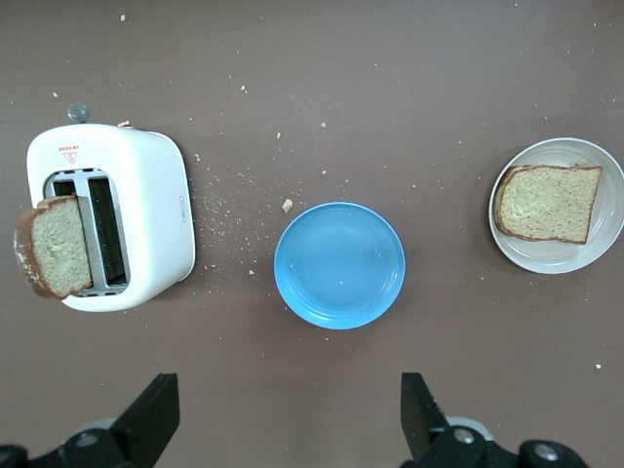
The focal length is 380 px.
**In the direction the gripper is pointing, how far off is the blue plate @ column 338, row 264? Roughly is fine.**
43 centimeters.

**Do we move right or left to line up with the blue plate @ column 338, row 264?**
Right.

